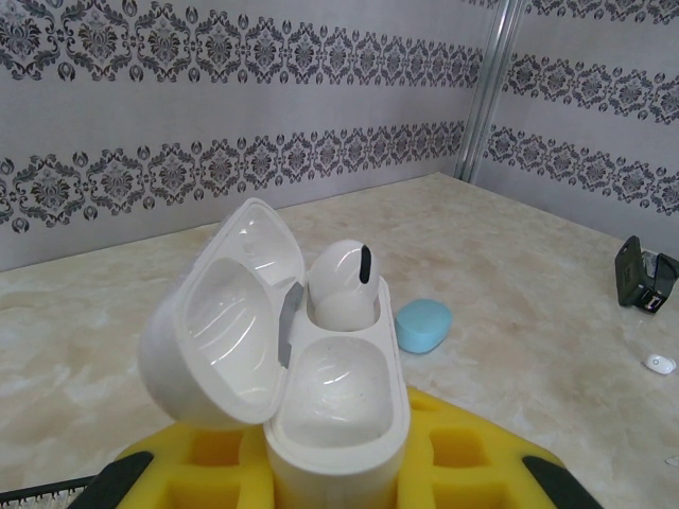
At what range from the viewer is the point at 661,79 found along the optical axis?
63.7 cm

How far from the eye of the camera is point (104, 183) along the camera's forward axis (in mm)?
419

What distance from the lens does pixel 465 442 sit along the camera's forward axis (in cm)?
7.0

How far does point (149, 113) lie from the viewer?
42.1 cm

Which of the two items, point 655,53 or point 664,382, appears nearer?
point 664,382

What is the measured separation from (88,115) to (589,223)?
798 mm

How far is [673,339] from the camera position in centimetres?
42.2

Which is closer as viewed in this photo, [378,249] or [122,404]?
[122,404]

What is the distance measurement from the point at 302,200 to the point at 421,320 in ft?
1.055

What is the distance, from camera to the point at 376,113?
0.656 meters

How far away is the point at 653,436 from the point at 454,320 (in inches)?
6.74

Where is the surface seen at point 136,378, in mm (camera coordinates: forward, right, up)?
(298, -141, -86)

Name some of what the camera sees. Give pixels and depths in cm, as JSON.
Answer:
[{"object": "hinged lid", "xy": [219, 339], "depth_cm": 6.2}, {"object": "pale blue case", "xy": [424, 323], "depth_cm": 35.7}, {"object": "white charging case", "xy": [344, 392], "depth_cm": 6.6}]

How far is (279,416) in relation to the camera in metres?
0.062

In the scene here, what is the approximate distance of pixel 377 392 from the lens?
0.216 ft

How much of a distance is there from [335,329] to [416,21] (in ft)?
2.227

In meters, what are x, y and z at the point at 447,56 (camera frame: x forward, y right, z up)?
(0.719, 0.199, 0.349)
